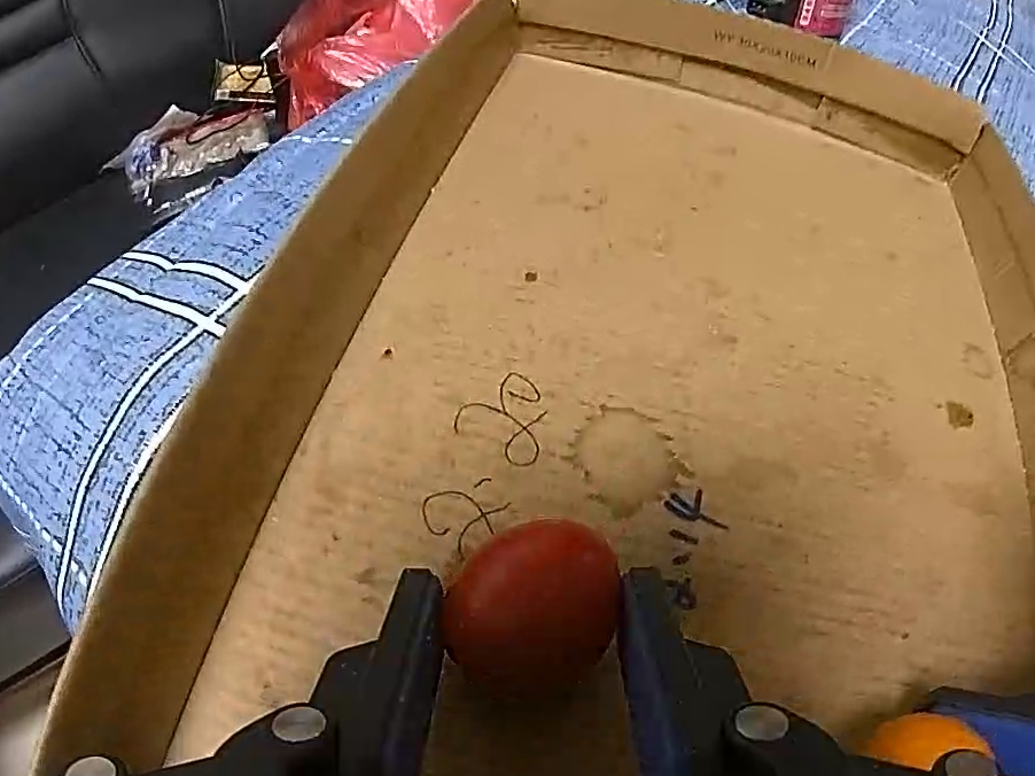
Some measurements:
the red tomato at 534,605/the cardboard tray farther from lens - the cardboard tray
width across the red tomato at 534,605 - 3.2 cm
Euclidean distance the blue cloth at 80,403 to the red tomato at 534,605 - 13.4 cm
